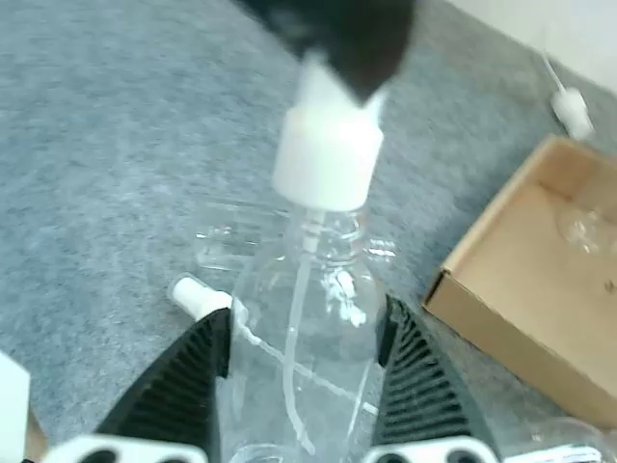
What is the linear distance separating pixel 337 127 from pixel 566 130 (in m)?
0.343

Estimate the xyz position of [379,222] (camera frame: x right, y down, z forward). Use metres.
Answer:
(0.040, -0.007, 0.293)

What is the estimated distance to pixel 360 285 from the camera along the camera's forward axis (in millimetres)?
122

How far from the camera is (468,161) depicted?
33.9cm

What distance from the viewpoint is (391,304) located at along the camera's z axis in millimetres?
125

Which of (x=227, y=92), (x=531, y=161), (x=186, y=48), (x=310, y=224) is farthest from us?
(x=186, y=48)

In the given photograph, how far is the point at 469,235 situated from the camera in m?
0.237

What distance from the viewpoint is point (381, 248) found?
0.918 feet

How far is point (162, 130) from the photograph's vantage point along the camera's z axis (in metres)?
0.334

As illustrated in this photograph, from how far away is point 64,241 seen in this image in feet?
0.869

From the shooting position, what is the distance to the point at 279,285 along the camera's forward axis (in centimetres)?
12.2

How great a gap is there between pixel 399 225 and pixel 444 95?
16.5cm

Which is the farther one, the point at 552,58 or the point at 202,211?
the point at 552,58

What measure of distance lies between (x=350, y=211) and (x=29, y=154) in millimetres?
290

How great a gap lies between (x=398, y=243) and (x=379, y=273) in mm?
28

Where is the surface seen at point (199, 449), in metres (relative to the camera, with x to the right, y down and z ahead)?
(-0.021, 0.038, 0.078)

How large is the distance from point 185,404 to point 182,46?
1.293 ft

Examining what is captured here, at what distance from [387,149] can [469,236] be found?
0.126 metres

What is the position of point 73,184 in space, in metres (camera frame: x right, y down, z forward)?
(-0.165, -0.032, 0.293)

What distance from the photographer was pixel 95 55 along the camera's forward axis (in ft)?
1.267

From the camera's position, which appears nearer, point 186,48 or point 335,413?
point 335,413

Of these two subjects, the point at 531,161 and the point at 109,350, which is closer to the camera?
the point at 109,350

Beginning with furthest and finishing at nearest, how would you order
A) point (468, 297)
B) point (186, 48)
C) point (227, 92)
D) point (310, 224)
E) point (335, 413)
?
point (186, 48), point (227, 92), point (468, 297), point (335, 413), point (310, 224)
